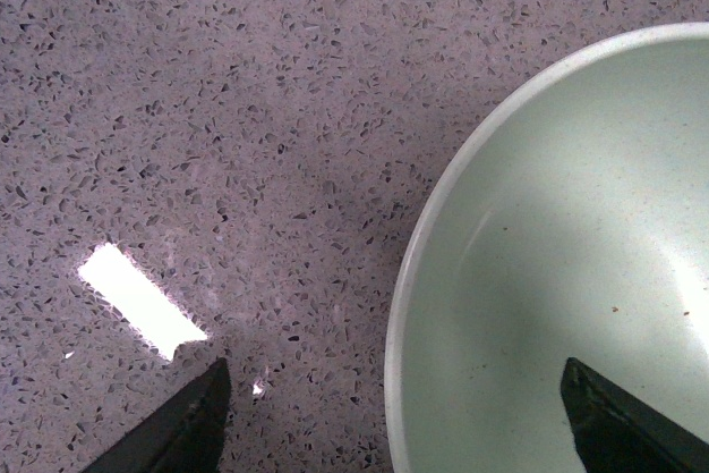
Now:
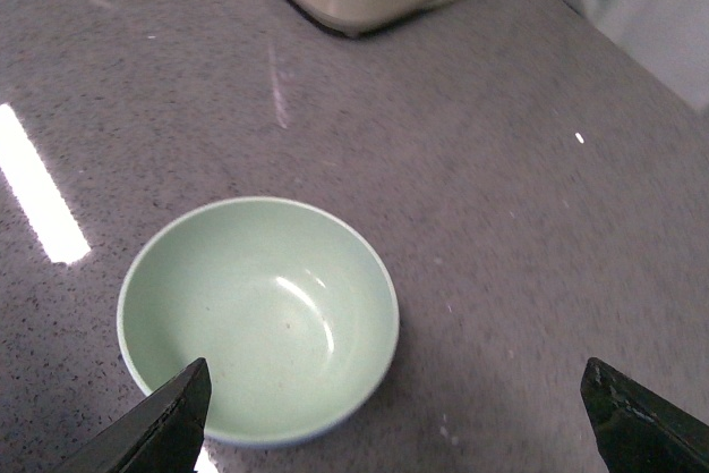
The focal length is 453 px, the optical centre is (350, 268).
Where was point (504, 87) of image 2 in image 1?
out of view
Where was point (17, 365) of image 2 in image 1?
out of view
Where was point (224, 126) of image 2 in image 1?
out of view
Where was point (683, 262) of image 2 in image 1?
out of view
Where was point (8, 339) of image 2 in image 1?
out of view
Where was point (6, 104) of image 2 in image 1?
out of view
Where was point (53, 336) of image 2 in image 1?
out of view
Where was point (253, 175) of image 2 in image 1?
out of view
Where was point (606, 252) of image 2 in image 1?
out of view
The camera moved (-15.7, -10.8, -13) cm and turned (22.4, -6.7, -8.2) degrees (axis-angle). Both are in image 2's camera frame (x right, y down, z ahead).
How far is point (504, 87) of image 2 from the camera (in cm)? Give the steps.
Match in image 1: out of view, so can't triangulate
Depth ≈ 41.2 cm
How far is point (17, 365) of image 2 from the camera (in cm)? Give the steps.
Match in image 1: out of view, so can't triangulate
Depth ≈ 25.6 cm
